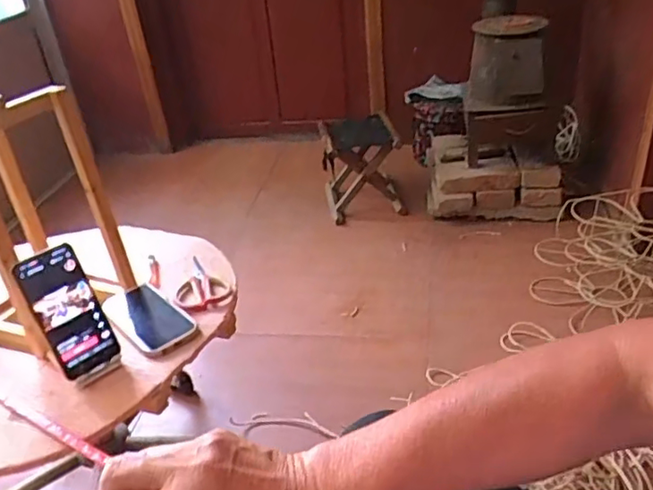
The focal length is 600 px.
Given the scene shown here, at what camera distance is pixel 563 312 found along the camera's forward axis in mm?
1363

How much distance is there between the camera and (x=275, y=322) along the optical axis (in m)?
1.428

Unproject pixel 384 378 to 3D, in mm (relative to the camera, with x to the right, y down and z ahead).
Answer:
(122, 283, 1265)

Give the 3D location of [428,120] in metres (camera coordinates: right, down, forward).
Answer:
(0.345, -0.424, 2.029)

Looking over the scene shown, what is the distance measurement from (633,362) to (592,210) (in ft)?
3.506

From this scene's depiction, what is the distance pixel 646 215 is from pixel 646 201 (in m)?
0.031

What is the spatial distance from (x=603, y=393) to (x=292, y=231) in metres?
1.403

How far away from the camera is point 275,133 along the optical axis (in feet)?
8.262

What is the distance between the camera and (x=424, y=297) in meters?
1.477

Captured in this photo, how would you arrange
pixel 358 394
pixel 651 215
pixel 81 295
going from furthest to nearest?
1. pixel 651 215
2. pixel 358 394
3. pixel 81 295

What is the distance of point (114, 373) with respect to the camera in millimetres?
771

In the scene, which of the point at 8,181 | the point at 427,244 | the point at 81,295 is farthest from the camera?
the point at 427,244

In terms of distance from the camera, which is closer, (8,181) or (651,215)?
(8,181)

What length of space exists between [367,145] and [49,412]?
1.267m

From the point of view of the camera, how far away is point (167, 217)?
77.81 inches

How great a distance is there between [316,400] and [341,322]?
275 mm

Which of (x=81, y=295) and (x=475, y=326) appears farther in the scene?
(x=475, y=326)

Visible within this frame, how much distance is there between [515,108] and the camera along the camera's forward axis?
1594 millimetres

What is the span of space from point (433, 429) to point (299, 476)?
0.094 m

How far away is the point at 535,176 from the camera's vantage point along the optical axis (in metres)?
1.648

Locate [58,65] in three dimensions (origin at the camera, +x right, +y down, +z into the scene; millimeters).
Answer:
(-956, -640, 2131)

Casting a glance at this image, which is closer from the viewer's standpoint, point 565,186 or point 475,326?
point 475,326

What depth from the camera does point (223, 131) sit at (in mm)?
2458
